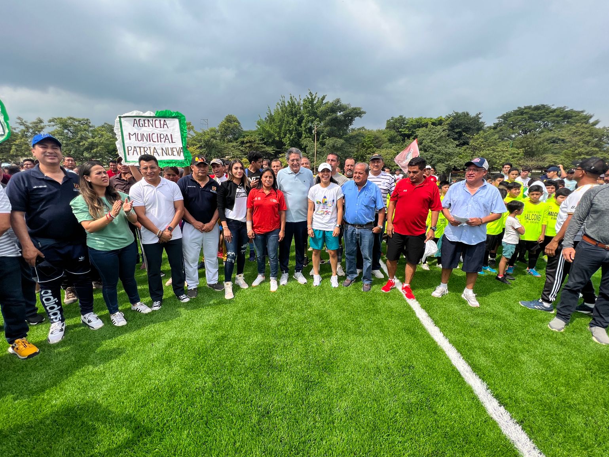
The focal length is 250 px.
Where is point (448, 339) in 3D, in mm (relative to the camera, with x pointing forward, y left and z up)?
(3105, -1816, -1410)

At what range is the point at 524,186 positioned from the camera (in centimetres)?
810

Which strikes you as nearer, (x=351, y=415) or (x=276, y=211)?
(x=351, y=415)

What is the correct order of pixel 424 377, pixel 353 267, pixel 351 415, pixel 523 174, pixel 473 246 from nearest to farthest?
pixel 351 415 < pixel 424 377 < pixel 473 246 < pixel 353 267 < pixel 523 174

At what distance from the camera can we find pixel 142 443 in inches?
73.6

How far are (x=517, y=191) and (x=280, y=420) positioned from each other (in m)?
6.10

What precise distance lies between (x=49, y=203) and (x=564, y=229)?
22.7 ft

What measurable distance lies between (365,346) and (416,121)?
6818cm

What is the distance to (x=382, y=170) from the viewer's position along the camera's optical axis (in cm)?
578

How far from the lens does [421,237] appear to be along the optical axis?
4.07 meters

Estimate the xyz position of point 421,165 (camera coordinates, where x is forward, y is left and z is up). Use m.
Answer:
(3.87, -1.83, 0.99)

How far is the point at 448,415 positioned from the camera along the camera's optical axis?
6.91 feet

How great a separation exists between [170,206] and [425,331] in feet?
13.3

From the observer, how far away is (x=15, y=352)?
2.79m

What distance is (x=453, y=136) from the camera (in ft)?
181

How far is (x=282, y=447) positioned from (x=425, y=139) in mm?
42328

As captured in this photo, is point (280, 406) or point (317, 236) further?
point (317, 236)

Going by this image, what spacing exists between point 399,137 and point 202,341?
65083mm

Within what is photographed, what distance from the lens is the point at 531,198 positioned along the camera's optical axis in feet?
16.9

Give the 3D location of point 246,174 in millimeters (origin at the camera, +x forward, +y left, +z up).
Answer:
(5319, 1252, 1174)

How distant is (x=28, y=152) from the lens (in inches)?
1677

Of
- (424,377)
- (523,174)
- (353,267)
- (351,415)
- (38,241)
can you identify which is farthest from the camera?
(523,174)

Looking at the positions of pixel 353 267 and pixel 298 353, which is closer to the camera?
pixel 298 353
